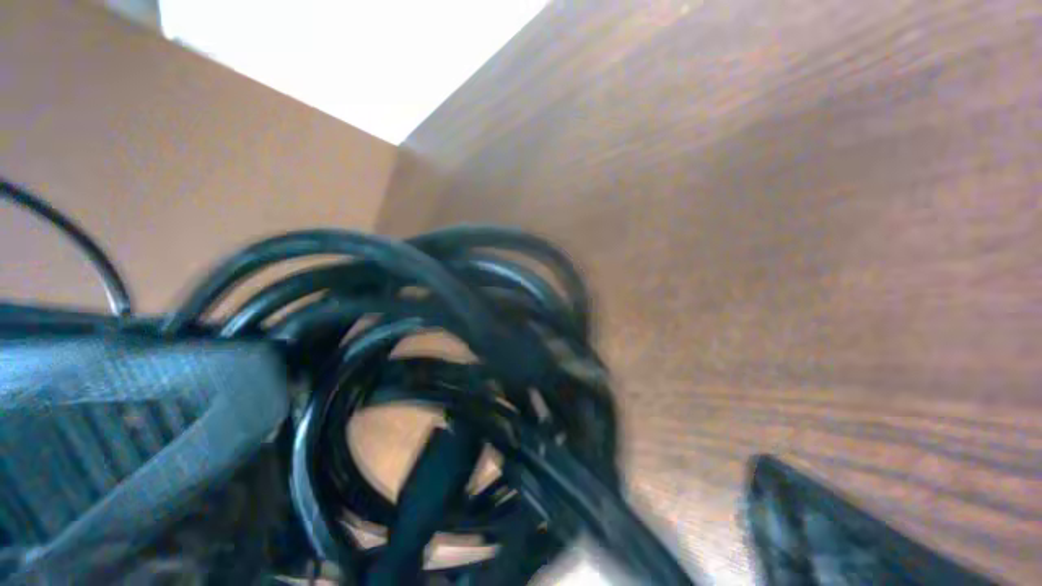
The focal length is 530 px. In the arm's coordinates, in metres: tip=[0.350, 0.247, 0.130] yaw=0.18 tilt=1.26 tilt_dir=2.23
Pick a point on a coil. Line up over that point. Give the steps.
Coil: pixel (427, 378)
Where the gripper would land: (894, 548)
Offset right in the image ≈ -0.023 m
Offset up in the image ≈ 0.026 m
Image right, in the arm's axes = (cos(yaw), sin(yaw)) = (cos(0.18), sin(0.18)) = (0.984, 0.179)
Image up, in the arm's axes = (-sin(yaw), cos(yaw)) = (-0.179, 0.984)
Move = offset right * image right + offset up * image up = -0.023 * (0.984, 0.179) + 0.026 * (-0.179, 0.984) = (-0.027, 0.021) m
Target = tip + move = (0.350, 0.247) + (-0.027, 0.021) = (0.323, 0.268) m
Length of the move = sqrt((-0.027)^2 + 0.021^2) = 0.034 m
Lined up to begin with (within 0.02 m)? 0.034 >= 0.02, so no
